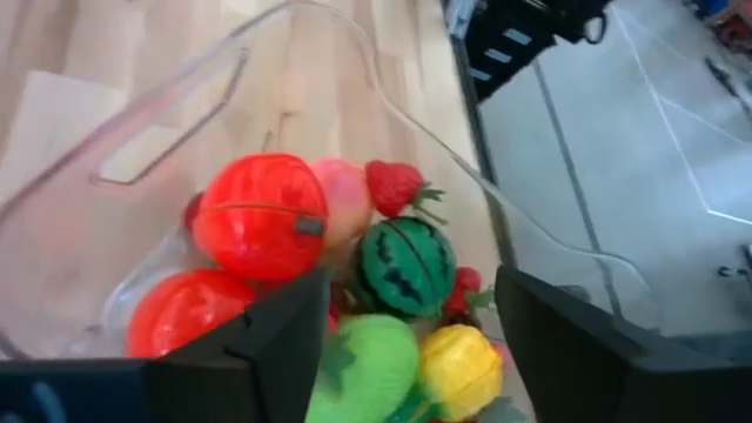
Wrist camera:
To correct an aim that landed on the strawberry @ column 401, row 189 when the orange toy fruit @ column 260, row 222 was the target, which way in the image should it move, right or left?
Left
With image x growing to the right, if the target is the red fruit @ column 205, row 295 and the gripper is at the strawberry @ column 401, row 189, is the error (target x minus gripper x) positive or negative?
Negative
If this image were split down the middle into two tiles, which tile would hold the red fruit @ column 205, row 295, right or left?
Left
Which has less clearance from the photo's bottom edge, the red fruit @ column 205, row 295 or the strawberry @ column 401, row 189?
The red fruit
